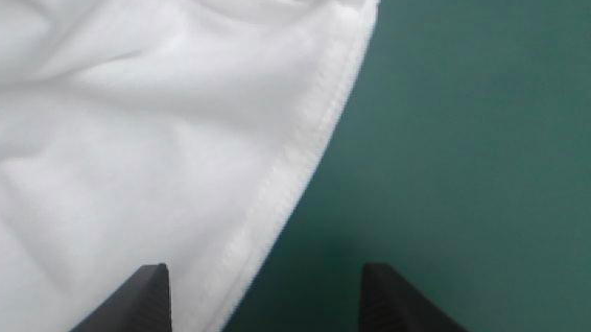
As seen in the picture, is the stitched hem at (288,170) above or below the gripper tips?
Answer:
Above
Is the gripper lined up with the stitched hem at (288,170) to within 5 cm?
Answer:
Yes
